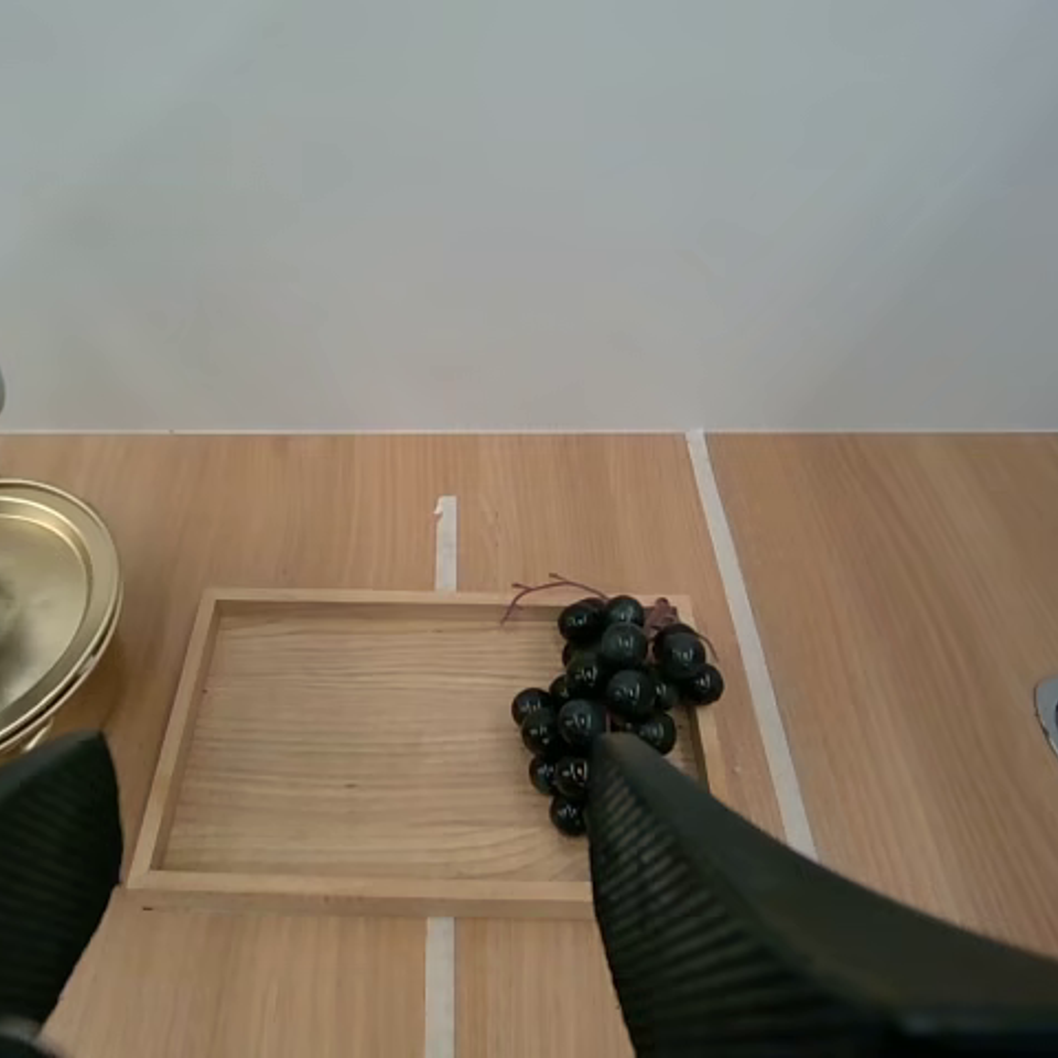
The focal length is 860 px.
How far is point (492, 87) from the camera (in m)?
0.406
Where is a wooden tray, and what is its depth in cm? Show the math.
Pixel: (342, 770)
Endpoints: (357, 911), (365, 591)
Size in pixels = √((365 - 357)² + (911 - 591)²) = 320 px
True size ≈ 16.1 cm
Distance = focal length × true size / size in pixels = 860 × 16.1 / 320 = 43.3 cm
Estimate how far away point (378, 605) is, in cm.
45.9
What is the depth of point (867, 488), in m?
0.537
